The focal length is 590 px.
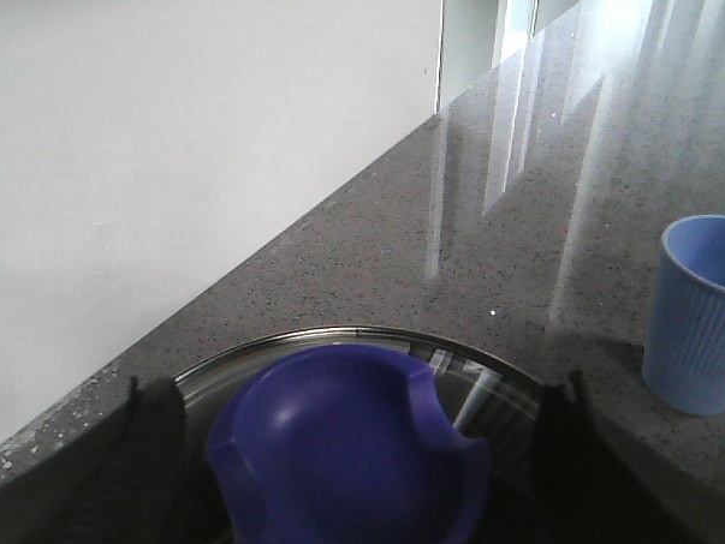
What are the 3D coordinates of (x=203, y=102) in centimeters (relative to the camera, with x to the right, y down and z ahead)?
(-11.2, -12.0, 41.6)

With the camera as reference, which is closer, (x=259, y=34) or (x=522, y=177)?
(x=259, y=34)

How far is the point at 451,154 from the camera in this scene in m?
0.675

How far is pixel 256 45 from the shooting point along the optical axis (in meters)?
0.442

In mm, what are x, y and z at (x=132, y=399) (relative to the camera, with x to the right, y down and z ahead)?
(-36, 20, 95)

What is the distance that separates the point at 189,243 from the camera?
17.73 inches

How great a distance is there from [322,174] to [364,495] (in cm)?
47.4

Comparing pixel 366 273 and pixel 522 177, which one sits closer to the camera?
pixel 366 273

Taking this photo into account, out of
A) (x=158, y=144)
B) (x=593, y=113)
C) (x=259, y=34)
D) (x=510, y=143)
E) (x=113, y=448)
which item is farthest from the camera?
(x=593, y=113)

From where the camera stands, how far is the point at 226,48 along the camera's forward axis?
41.8cm

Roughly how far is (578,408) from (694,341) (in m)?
0.278

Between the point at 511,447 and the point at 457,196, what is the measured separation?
1.397ft

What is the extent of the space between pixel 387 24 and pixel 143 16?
30.1cm

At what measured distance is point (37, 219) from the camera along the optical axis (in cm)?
34.1

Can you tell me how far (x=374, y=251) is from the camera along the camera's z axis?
1.735ft

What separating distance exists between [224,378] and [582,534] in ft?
0.494

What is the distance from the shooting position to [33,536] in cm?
6.1

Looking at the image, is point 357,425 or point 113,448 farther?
point 357,425

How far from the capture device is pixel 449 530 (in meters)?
0.122

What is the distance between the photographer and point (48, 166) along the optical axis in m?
0.336

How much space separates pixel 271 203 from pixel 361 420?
15.66 inches

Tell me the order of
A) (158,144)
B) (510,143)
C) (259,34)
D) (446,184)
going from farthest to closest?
(510,143), (446,184), (259,34), (158,144)

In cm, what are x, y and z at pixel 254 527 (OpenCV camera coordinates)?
(-2.2, 5.1, 12.2)
